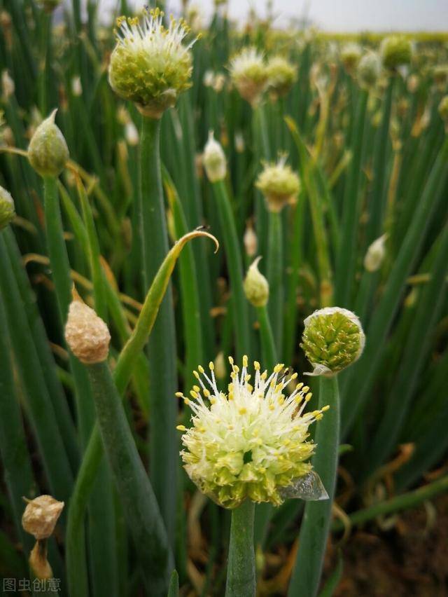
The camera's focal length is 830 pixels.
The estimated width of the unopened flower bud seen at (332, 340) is 2.4 centimeters.
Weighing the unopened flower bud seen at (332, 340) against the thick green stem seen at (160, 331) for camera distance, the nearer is the unopened flower bud.
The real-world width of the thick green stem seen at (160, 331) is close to 1.2 centimeters.
